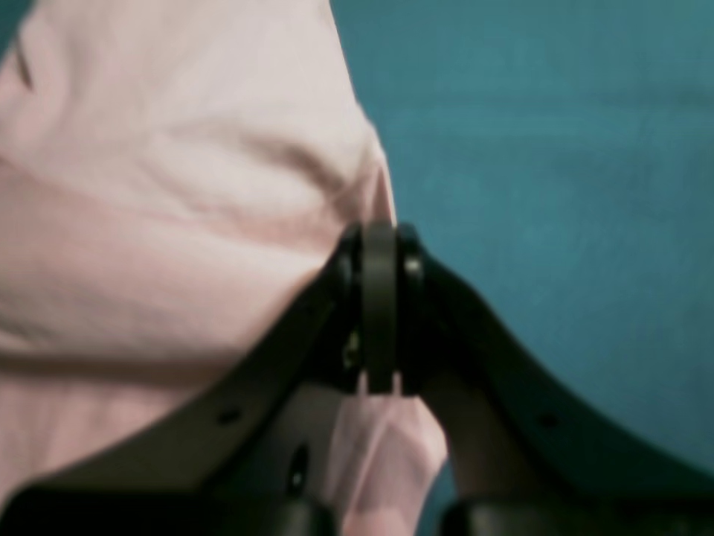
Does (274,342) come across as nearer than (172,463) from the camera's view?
No

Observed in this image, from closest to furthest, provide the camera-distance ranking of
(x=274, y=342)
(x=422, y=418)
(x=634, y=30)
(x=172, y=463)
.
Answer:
(x=172, y=463) < (x=274, y=342) < (x=422, y=418) < (x=634, y=30)

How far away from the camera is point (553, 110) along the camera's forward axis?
177mm

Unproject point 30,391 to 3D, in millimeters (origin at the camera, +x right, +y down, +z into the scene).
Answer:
(-121, 46, 161)

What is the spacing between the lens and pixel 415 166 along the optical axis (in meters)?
0.177

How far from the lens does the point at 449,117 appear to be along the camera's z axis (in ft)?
0.603

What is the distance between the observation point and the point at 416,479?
0.131 meters

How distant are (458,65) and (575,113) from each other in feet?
0.196

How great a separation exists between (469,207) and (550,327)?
0.187ft

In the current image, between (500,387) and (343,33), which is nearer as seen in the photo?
(500,387)

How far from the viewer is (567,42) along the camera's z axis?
19.1 cm

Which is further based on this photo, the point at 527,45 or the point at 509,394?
the point at 527,45

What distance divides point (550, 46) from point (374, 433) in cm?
19.4

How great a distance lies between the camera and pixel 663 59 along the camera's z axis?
17.9 centimetres

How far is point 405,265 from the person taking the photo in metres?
0.094

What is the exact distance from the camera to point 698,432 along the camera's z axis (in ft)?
0.406

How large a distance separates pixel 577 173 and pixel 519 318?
70mm

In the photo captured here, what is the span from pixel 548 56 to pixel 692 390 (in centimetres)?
15.7

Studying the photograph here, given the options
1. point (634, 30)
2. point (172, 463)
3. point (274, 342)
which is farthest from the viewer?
point (634, 30)

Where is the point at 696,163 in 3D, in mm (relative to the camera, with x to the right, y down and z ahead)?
(141, -43, 158)

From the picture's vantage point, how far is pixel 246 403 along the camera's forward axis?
0.062 meters

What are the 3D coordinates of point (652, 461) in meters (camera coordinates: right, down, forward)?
(0.036, 0.024, 0.047)

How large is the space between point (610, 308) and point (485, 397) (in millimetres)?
108
